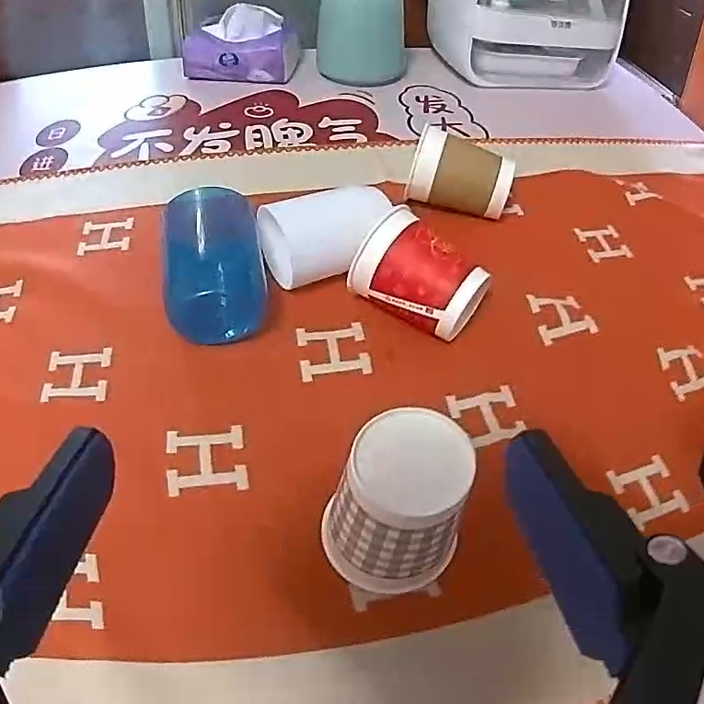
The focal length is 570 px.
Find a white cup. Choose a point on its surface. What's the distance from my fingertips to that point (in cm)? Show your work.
Where the fingertips would meet: at (311, 422), depth ~ 13.1 cm
White cup: at (318, 245), depth ~ 39.7 cm
Ahead = object depth - fingertip depth = 39.7 - 13.1 = 26.6 cm
Right of the fingertips ~ 0.5 cm
Down from the fingertips ~ -5.6 cm
Total distance = sqrt(ahead**2 + right**2 + down**2) = sqrt(26.6**2 + 0.5**2 + (-5.6)**2) = 27.2 cm
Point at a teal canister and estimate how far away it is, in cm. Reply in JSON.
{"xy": [362, 28], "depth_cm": 64.9}
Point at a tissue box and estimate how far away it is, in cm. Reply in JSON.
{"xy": [245, 51], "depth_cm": 67.4}
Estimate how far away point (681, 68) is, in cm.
257.8
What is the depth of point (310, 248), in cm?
39.5
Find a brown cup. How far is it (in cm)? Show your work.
Pixel: (461, 176)
Edge pixels: (452, 211), (471, 140)
Apparent span = sqrt((471 - 452)**2 + (211 - 140)**2) = 73 px
True span ~ 6.4 cm
Depth = focal length * true span / apparent span = 570 * 6.4 / 73 = 50.0 cm
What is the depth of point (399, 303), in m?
0.375
